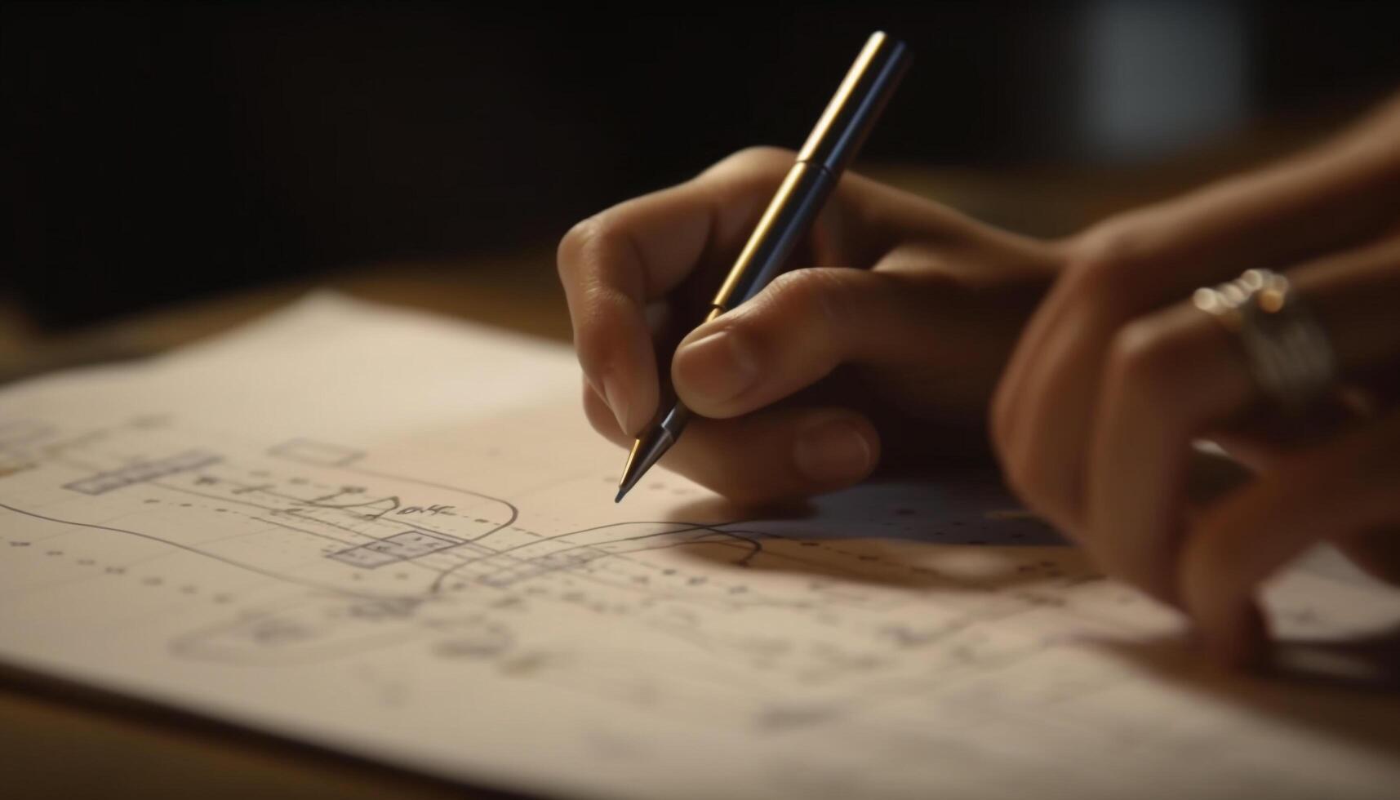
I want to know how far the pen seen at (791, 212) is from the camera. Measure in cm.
50.5
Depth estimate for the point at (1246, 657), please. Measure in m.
0.397
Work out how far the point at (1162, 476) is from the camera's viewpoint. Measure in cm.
39.1
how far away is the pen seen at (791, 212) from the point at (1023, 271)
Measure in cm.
7.1
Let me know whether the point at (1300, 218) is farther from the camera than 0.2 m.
yes
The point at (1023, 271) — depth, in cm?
53.7
